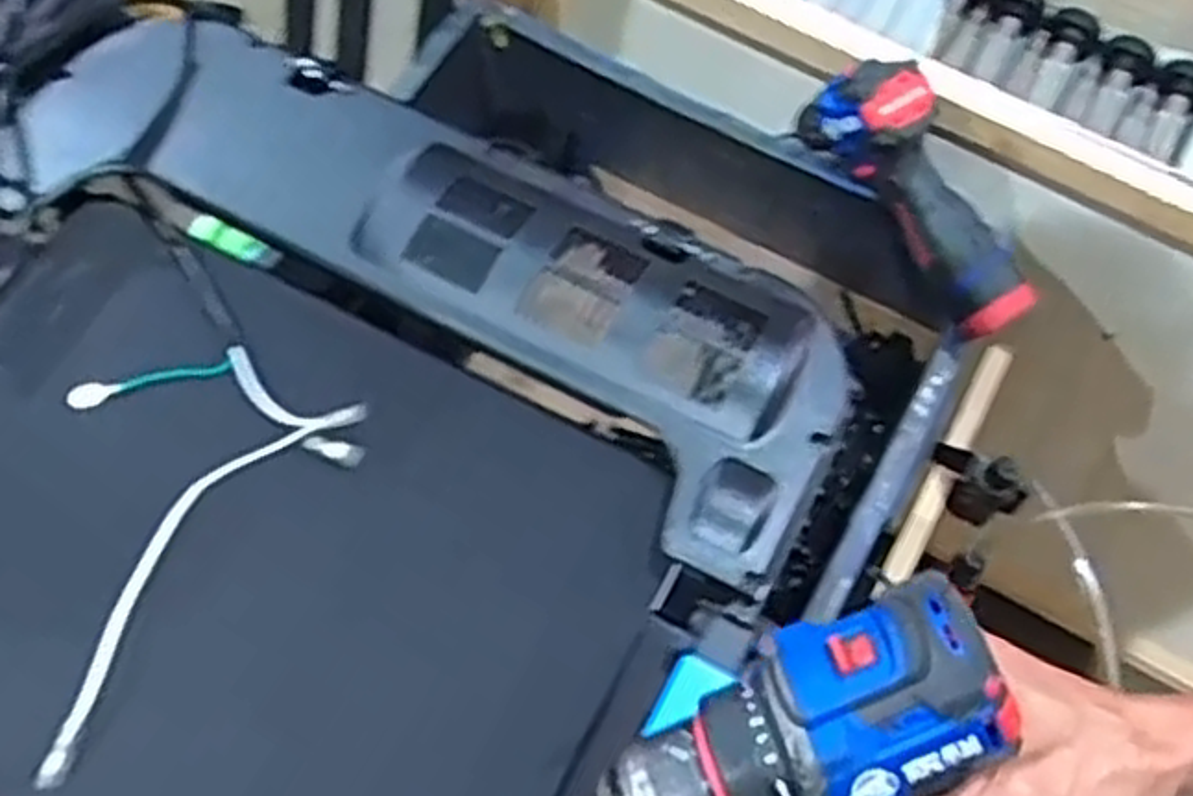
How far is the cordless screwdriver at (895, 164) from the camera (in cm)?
81.7
